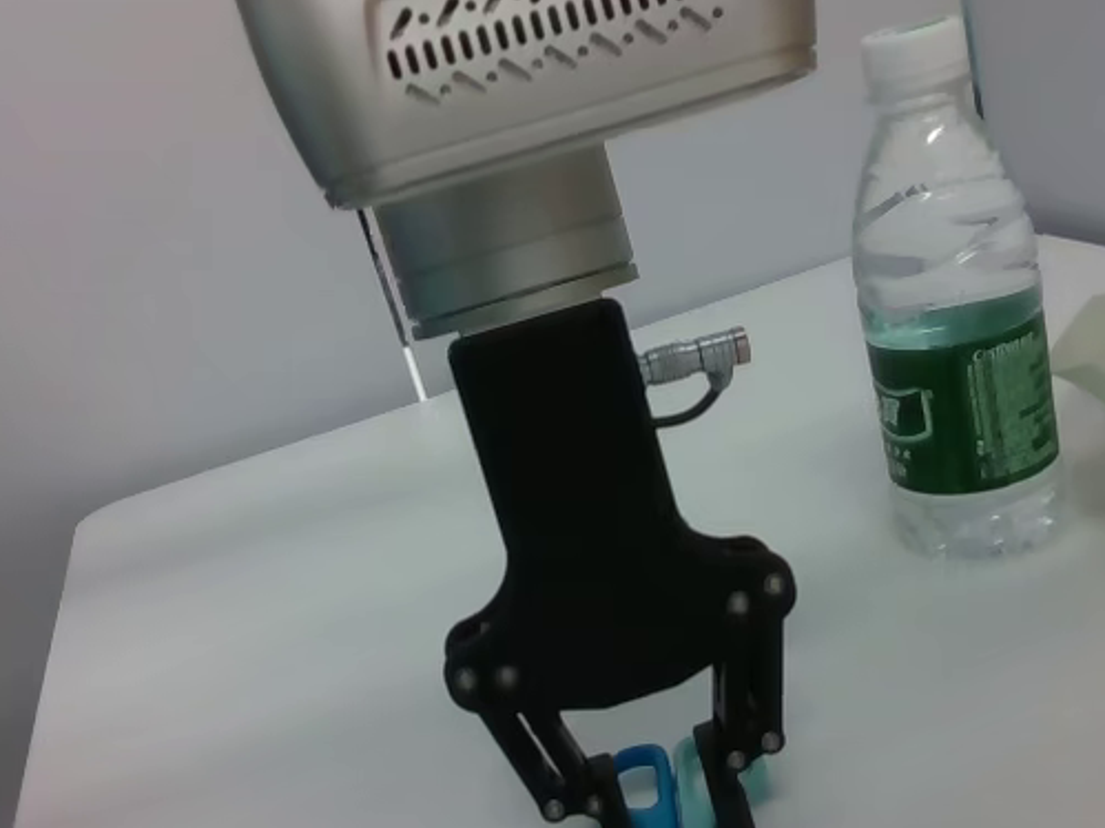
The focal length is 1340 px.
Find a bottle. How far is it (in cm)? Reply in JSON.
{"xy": [944, 240], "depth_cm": 42.7}
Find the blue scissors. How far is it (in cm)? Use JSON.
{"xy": [678, 826], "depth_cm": 36.7}
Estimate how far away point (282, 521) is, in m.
0.683
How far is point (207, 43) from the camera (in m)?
0.740
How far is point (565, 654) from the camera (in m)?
0.316
